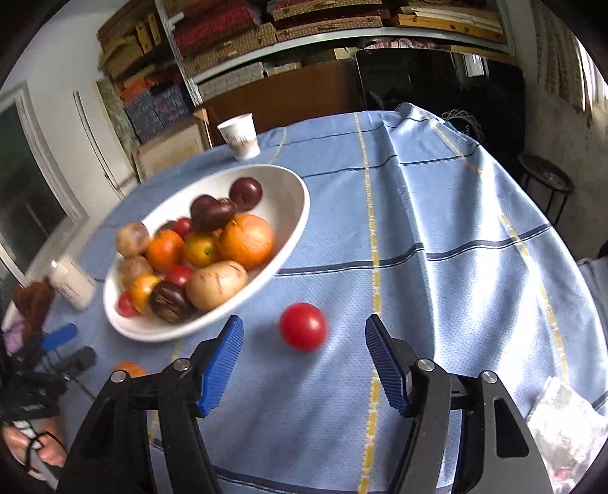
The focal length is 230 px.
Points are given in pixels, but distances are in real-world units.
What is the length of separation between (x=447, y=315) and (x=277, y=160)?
1.185ft

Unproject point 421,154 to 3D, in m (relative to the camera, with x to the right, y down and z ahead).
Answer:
(0.166, -0.150, 0.283)

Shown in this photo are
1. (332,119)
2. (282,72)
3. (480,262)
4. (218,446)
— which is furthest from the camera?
(282,72)

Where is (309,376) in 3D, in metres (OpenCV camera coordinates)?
(0.002, 0.074, 0.136)

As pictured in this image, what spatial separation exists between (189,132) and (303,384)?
1.47 m

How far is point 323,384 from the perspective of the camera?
5.14 inches

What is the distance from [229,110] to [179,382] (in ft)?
4.63

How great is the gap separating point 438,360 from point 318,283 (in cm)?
10.7

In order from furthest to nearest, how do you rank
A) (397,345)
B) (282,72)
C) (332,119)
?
1. (282,72)
2. (332,119)
3. (397,345)

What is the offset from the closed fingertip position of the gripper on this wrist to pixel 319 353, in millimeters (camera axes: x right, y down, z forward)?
(8, 25, 16)

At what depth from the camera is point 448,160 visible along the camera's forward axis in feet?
0.84

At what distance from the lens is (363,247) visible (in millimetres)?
198

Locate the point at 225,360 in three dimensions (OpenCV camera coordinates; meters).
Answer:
(-0.034, 0.043, 0.089)

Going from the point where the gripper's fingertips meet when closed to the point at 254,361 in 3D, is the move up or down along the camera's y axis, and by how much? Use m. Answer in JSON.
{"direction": "down", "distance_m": 0.036}

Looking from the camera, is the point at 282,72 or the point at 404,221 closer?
the point at 404,221

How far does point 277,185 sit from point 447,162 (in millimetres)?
227

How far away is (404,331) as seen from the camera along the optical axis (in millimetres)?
138

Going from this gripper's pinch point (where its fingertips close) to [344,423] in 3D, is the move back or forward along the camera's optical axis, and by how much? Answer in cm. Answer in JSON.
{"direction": "back", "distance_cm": 1.9}

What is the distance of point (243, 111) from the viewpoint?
109.1 cm

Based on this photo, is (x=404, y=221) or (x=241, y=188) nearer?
(x=404, y=221)

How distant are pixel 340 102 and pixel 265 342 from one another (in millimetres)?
1230

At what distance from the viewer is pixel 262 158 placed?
0.41m

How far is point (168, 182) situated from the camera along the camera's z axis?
51.2cm

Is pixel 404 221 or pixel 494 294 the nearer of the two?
pixel 494 294

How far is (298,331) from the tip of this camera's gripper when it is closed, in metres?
0.01

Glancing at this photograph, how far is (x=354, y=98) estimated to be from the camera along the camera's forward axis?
97.6cm

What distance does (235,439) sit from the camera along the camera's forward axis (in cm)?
11.4
